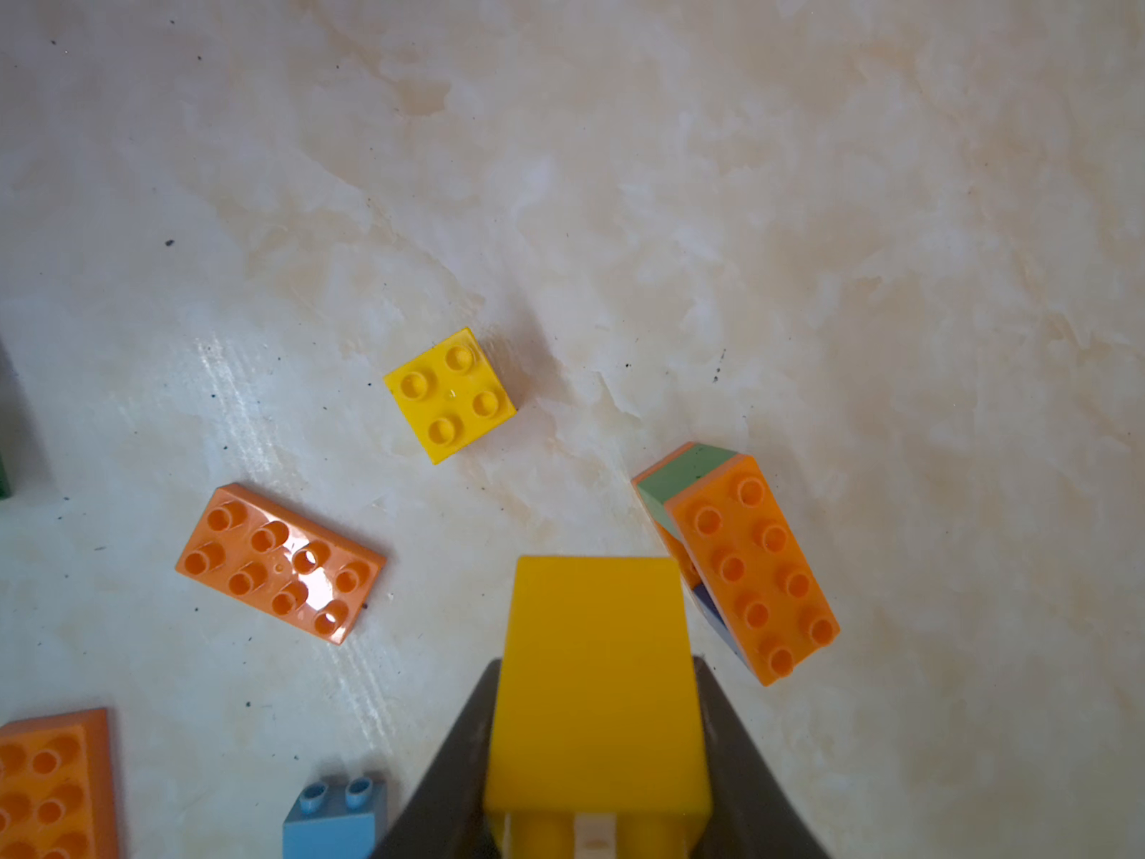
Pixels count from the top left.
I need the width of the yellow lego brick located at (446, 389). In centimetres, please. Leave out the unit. 3.2
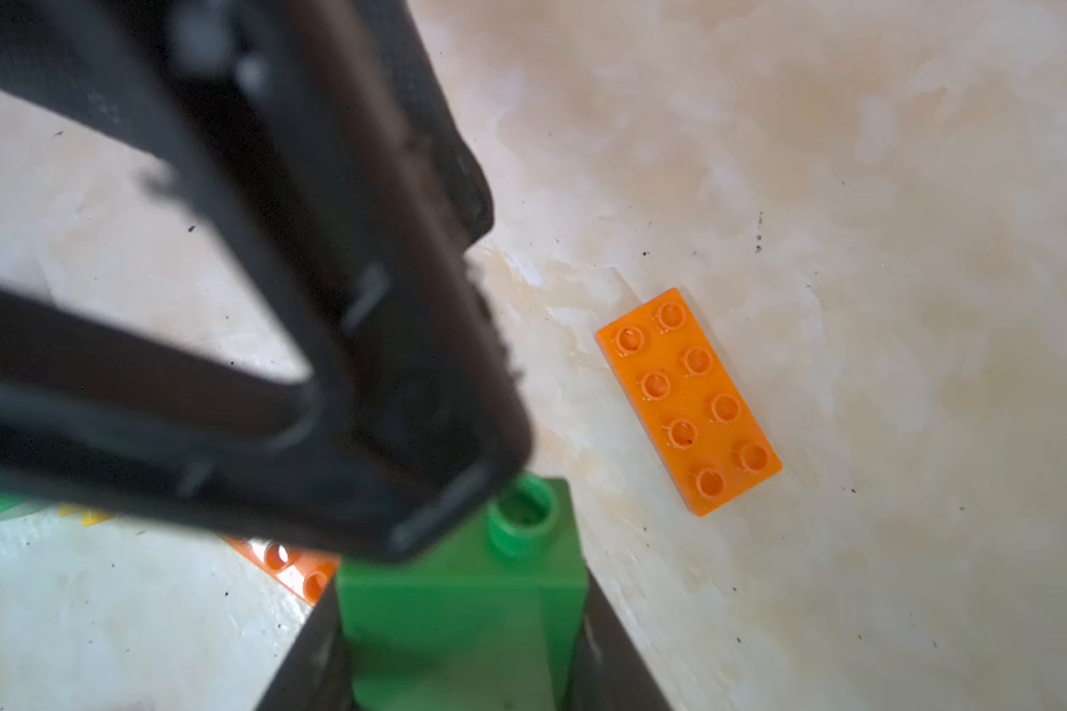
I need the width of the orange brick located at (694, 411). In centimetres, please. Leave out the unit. 3.2
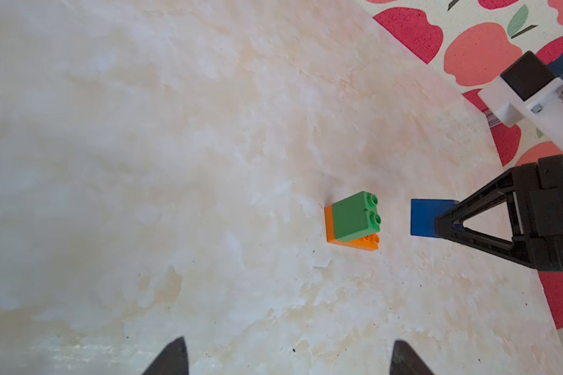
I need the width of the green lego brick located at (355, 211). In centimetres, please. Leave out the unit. 4.1
